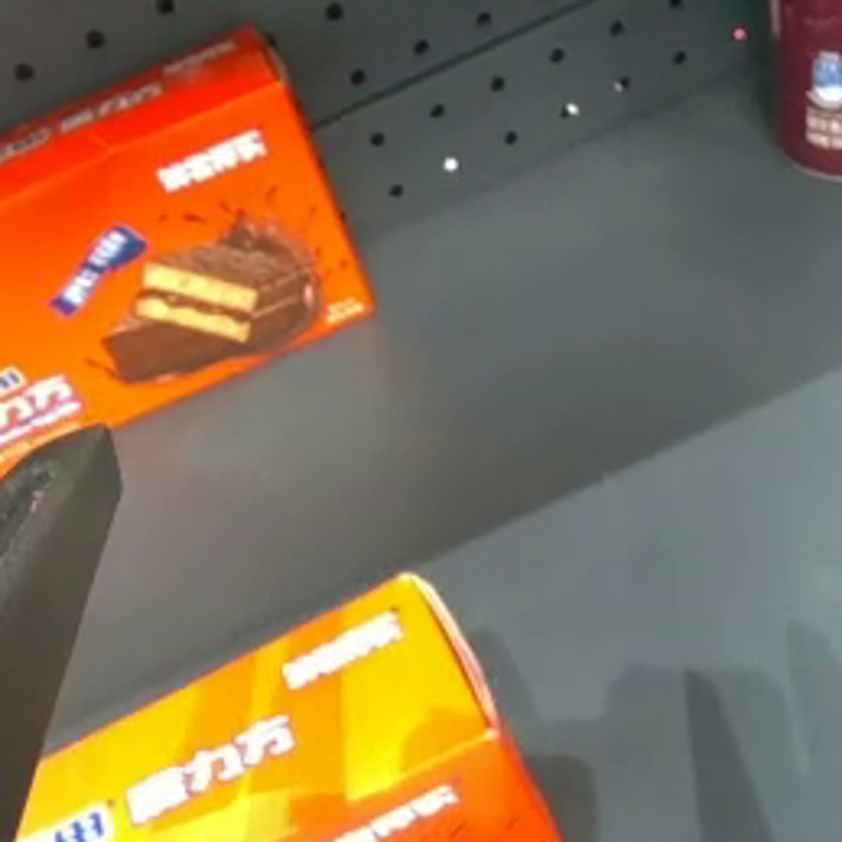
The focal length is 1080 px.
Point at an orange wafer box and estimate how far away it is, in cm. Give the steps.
Location: (108, 258)
Endpoints: (0, 138), (122, 422)
Apparent size = √((122 - 0)² + (422 - 138)²) = 309 px
Real size ≈ 11.1 cm
Depth = focal length × real size / apparent size = 1080 × 11.1 / 309 = 38.8 cm
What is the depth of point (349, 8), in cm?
37.0
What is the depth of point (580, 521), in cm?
34.2
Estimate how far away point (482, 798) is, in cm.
21.7
